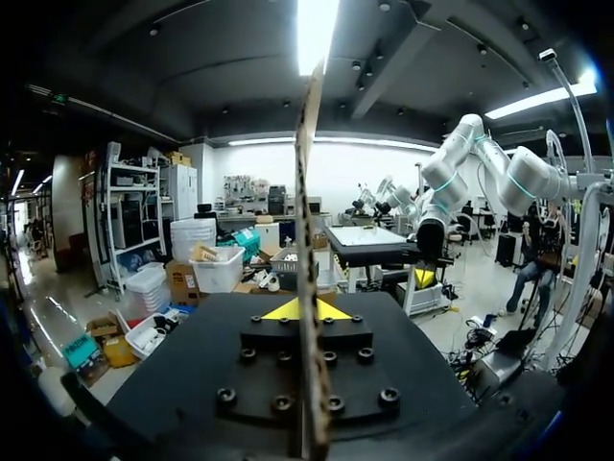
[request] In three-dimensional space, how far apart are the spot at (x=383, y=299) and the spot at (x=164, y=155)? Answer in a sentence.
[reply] I'd say 14.9 feet.
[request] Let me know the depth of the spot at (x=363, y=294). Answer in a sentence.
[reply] I'd say 2.2 feet.
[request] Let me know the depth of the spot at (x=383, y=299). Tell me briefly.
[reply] Looks like 2.1 feet.
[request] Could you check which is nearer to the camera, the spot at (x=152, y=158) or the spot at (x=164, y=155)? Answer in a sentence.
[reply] Pretty sure it's the spot at (x=152, y=158).
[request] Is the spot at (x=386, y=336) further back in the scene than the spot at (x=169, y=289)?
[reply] No.
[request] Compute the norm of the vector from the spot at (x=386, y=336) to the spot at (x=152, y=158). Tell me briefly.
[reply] Around 13.5 feet.
